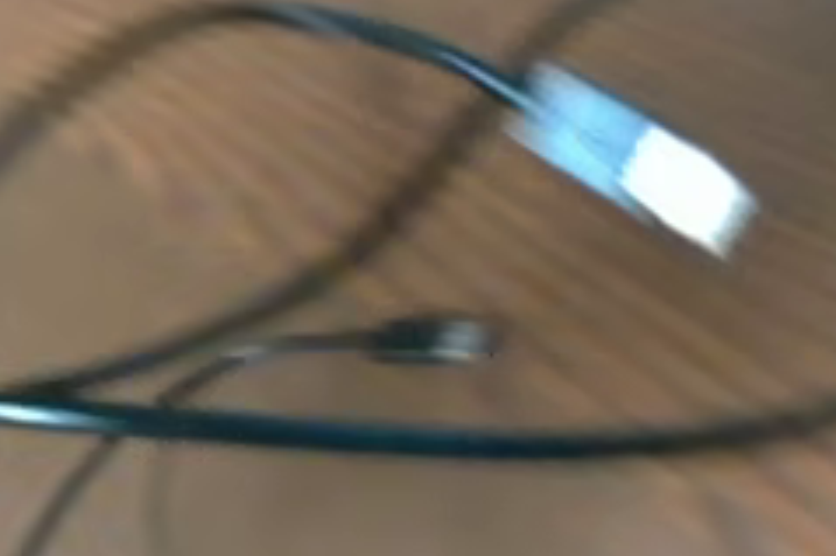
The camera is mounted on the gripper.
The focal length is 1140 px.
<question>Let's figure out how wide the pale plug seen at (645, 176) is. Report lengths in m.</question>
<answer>around 0.026 meters</answer>
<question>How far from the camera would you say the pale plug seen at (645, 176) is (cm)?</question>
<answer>around 34.6 centimeters</answer>
